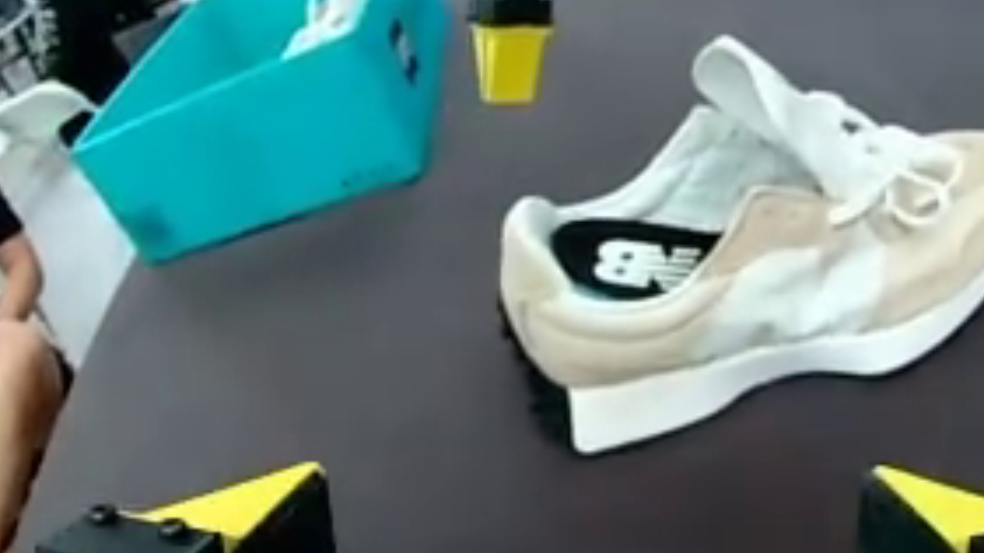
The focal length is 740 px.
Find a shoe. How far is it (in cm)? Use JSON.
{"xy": [796, 236], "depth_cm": 30.5}
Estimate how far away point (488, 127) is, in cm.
63.2
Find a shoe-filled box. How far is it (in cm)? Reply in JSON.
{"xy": [229, 138], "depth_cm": 54.9}
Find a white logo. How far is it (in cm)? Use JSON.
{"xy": [642, 267], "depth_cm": 34.2}
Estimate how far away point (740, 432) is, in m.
0.344
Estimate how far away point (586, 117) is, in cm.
60.6
